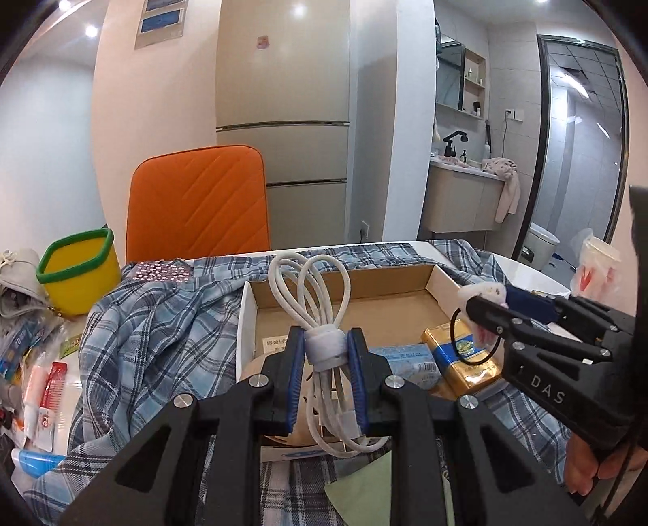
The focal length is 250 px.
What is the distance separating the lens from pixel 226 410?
63 millimetres

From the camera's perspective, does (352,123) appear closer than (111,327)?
No

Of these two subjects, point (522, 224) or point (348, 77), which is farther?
point (522, 224)

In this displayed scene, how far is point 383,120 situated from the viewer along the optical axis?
1.057 metres

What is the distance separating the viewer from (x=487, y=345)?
0.153m

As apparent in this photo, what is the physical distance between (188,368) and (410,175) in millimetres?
1238

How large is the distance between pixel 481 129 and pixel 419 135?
3.535ft

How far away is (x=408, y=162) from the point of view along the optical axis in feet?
3.597

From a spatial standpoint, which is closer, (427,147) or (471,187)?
(427,147)

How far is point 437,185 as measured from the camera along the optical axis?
4.129 feet

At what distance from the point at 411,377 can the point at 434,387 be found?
0.121 feet

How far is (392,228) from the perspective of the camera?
1276mm

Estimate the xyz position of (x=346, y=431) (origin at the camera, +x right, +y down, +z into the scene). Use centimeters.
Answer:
(1.2, 8.3, 10.9)

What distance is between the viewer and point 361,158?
4.479ft

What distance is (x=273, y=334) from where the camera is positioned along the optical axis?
0.826ft

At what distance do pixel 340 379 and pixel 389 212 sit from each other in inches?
47.58

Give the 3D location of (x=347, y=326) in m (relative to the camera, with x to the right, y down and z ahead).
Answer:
(0.027, 0.061, 0.265)

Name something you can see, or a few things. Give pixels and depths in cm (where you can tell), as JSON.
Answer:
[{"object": "open cardboard box", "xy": [348, 300]}, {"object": "plush", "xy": [484, 291], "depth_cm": 15.6}, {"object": "coiled white cable", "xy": [310, 283]}, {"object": "yellow bin", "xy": [79, 269]}]
